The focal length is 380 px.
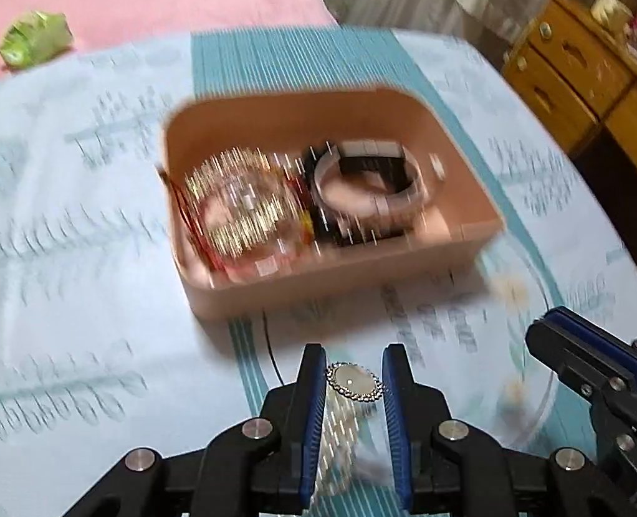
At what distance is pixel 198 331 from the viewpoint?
189mm

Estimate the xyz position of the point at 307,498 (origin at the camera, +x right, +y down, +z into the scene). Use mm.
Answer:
(-3, 46, 63)

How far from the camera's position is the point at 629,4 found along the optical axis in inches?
25.31

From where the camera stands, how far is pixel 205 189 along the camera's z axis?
0.734 feet

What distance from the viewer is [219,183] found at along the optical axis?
225mm

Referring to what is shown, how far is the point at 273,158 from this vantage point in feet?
0.850

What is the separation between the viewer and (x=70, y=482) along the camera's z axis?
0.135 metres

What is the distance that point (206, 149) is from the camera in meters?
0.238

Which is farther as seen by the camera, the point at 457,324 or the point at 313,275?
the point at 457,324

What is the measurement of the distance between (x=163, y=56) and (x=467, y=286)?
326mm

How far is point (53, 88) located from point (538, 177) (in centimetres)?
45.8

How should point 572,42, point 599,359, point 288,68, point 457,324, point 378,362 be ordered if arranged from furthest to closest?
point 572,42
point 288,68
point 457,324
point 378,362
point 599,359

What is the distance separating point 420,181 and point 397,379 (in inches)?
5.89

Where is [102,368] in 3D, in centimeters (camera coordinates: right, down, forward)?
(-11.1, 5.5, 16.8)

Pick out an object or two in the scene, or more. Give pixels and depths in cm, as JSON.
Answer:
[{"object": "worktop", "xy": [38, 337], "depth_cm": 16.7}]

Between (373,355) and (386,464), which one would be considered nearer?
(386,464)

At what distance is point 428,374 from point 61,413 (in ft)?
0.652

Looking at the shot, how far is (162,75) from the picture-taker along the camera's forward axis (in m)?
0.287
